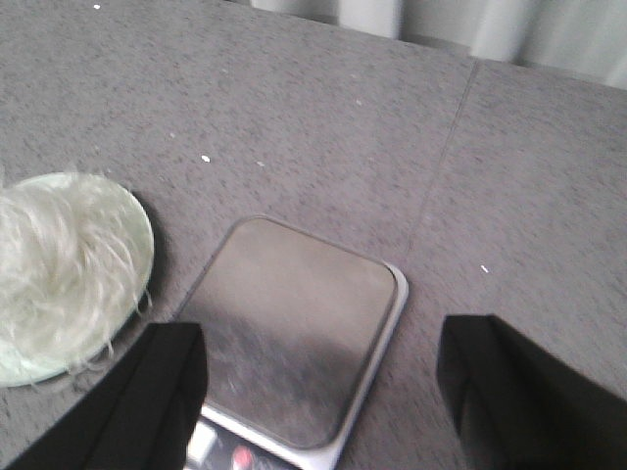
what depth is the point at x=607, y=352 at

approximately 0.36 metres

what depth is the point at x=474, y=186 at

approximately 0.43 metres

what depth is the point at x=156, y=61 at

approximately 0.53 metres

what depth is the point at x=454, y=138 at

approximately 0.46 metres

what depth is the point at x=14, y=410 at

approximately 0.35 metres

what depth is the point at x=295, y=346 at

approximately 0.33 metres

